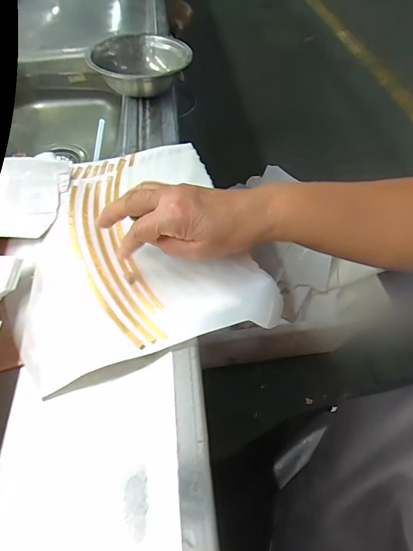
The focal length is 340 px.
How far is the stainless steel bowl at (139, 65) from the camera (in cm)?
57.8
